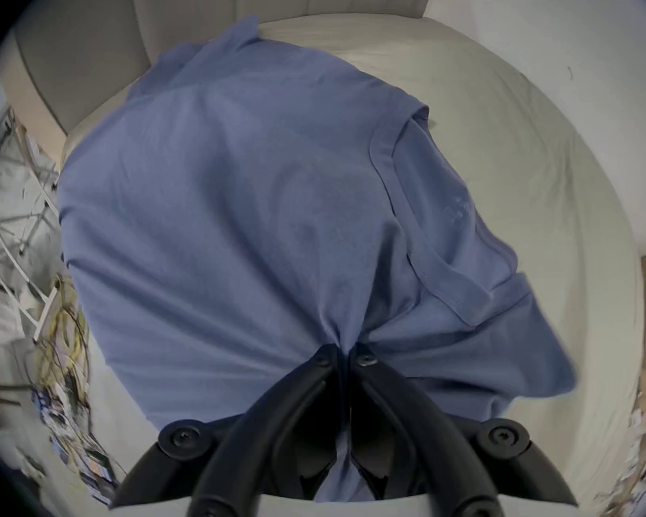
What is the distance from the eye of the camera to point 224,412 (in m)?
0.136

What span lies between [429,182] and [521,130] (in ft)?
0.988

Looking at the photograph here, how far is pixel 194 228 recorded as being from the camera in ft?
0.505

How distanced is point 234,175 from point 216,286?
0.279ft

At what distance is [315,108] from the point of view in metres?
0.177

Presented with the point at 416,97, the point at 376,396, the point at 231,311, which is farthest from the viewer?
the point at 416,97

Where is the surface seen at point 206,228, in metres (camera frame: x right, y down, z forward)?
(-0.087, -0.022, 0.153)

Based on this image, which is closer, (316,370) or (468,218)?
(316,370)

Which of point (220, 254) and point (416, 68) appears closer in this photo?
point (220, 254)

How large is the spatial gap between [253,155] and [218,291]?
0.350 feet

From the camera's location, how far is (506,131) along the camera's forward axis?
0.217m

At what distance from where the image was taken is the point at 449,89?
0.225 m

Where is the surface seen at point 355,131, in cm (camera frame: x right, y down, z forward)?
(2.6, -11.1, 17.4)

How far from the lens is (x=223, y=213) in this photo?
0.156m

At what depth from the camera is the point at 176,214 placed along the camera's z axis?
15.6 centimetres

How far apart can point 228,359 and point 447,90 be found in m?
0.400

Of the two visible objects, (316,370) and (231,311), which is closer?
(316,370)

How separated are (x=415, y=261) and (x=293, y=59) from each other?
24.9cm

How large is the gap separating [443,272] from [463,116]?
21.2cm

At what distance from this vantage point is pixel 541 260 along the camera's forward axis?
162 millimetres

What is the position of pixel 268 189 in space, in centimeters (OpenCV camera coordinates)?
(-4.0, -5.0, 15.6)

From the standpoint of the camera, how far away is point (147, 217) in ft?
0.516

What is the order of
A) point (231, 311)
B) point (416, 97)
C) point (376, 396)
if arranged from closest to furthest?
point (376, 396), point (231, 311), point (416, 97)
